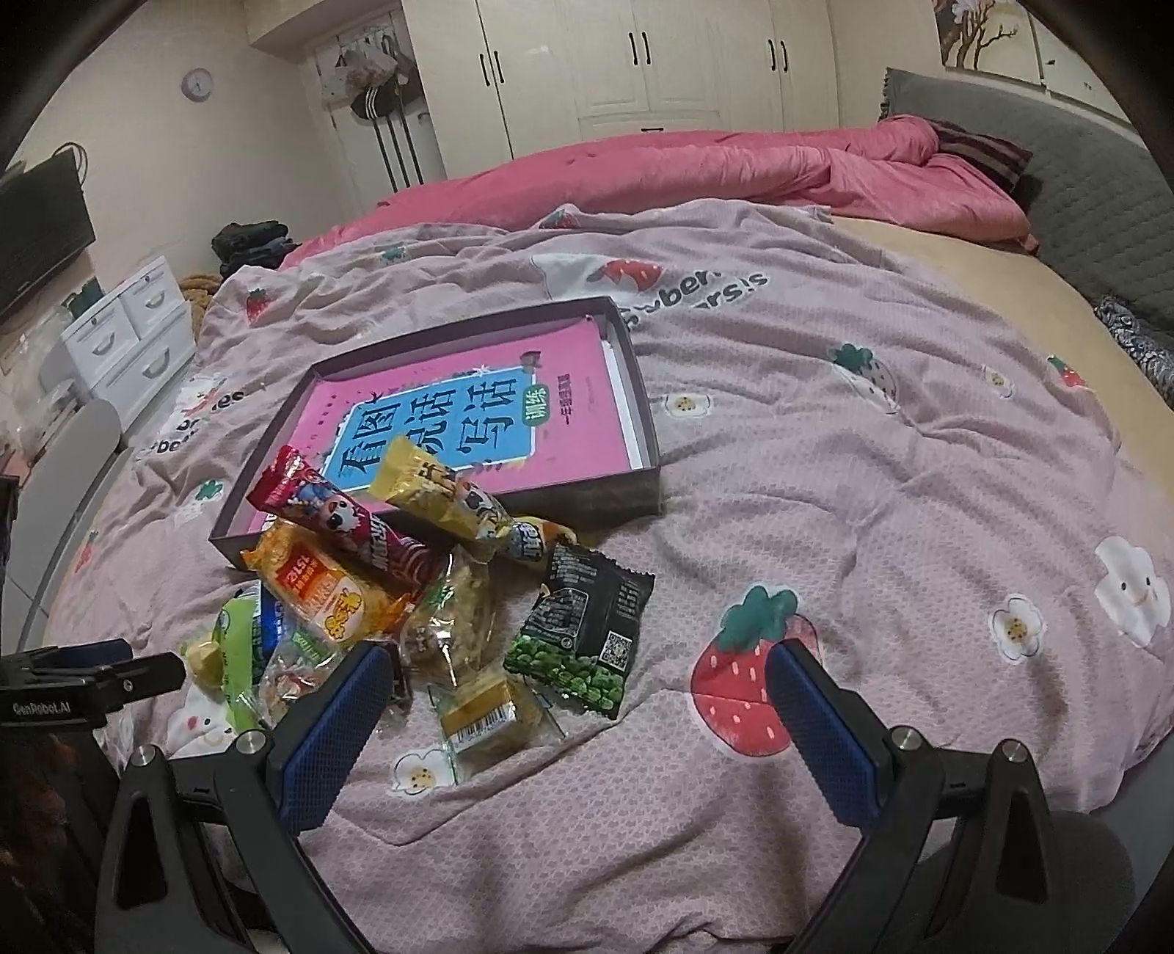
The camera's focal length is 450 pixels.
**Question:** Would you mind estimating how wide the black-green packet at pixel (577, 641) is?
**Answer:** 0.046 m

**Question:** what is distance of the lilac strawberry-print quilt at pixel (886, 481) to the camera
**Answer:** 0.212 m

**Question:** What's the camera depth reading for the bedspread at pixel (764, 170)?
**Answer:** 0.631 m

